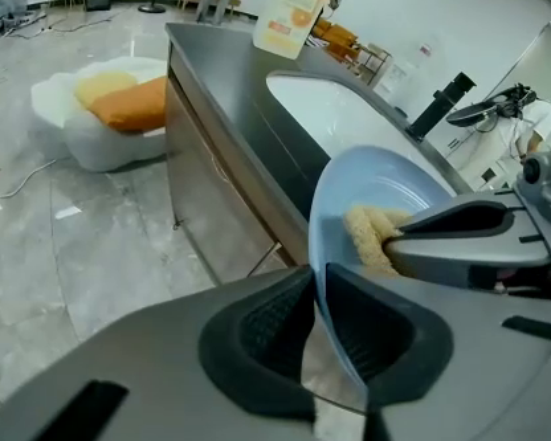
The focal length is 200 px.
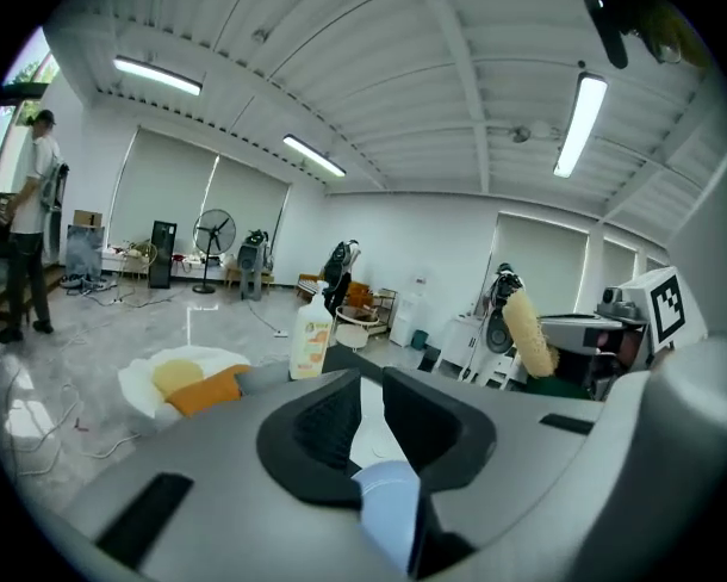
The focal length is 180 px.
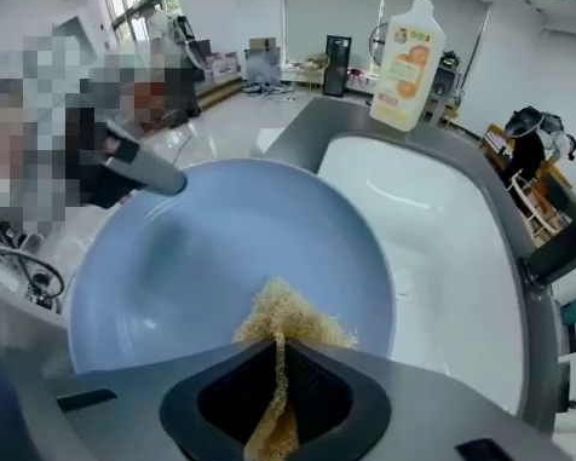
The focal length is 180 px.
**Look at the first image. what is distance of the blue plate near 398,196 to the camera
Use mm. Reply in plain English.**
The depth at the blue plate near 398,196 is 167 millimetres.

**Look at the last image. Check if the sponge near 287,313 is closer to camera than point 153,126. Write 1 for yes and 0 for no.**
1

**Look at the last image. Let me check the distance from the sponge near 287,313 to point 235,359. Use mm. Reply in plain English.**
The actual distance between the sponge near 287,313 and point 235,359 is close to 48 millimetres.

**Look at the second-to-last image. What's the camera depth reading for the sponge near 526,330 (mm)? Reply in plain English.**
Along the camera's viewing axis, the sponge near 526,330 is 139 millimetres out.

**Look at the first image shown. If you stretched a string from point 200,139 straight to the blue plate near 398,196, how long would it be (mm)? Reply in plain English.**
The real-world distance between point 200,139 and the blue plate near 398,196 is approximately 267 millimetres.

